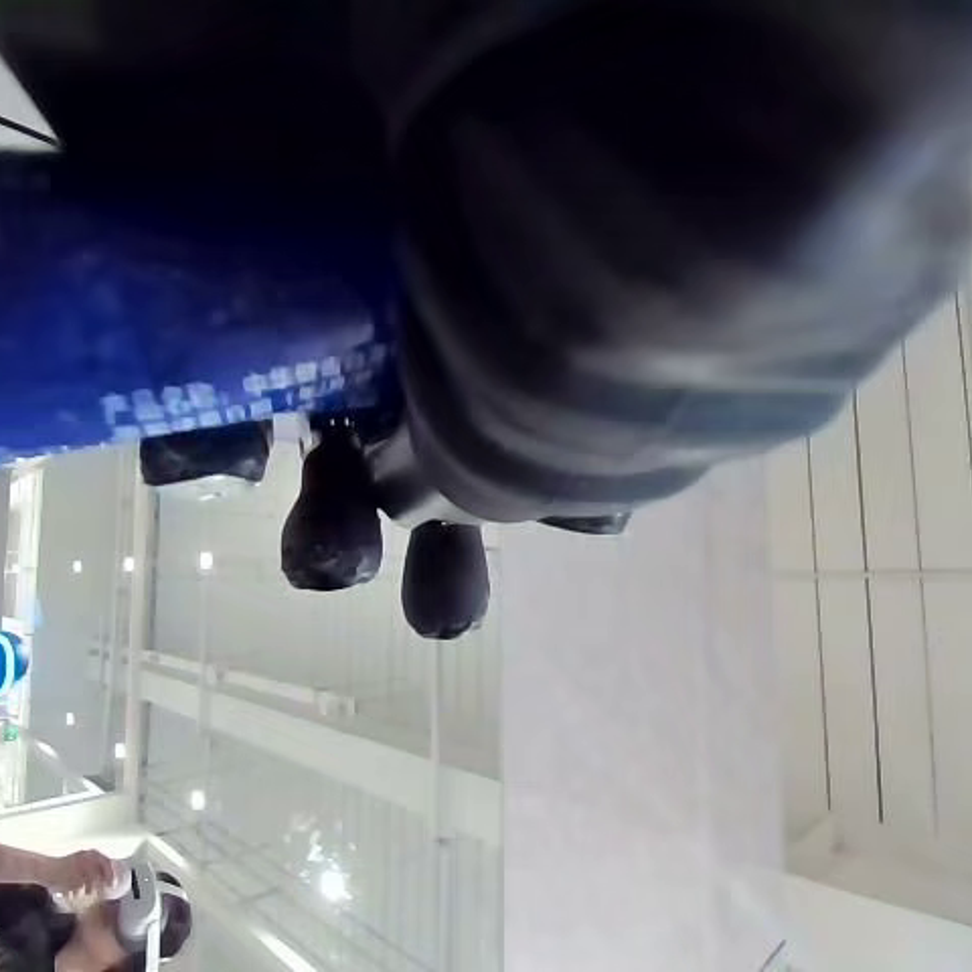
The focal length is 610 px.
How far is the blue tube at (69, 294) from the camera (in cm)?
6.3
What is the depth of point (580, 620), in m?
1.286
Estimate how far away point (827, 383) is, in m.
0.068
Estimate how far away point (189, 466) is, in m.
0.133
